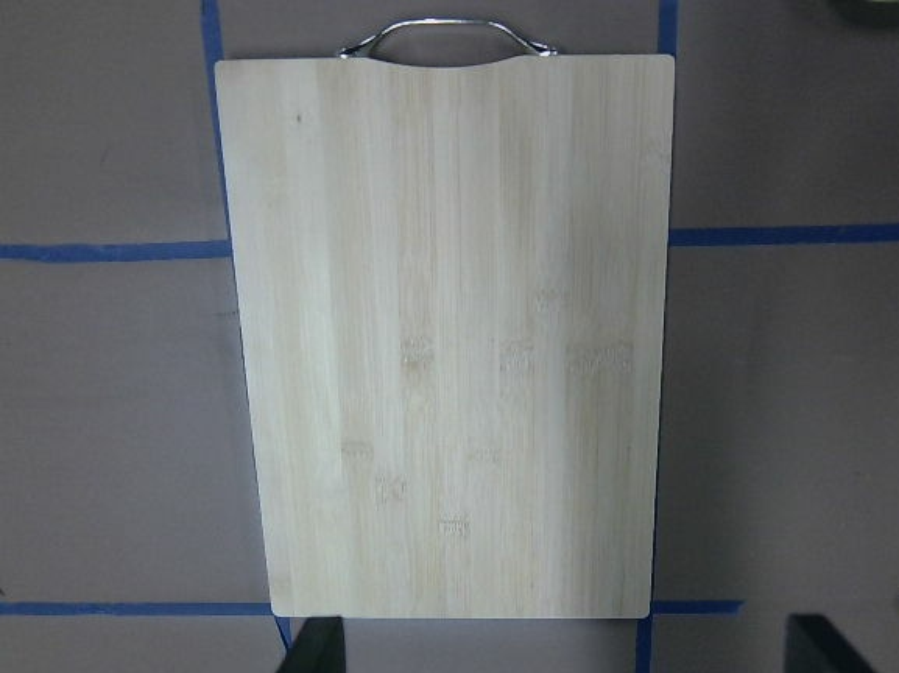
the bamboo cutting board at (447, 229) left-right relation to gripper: Left.
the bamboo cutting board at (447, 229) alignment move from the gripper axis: Left by 4.2 cm / up by 11.2 cm.
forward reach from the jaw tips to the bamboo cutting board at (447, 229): 24.4 cm.
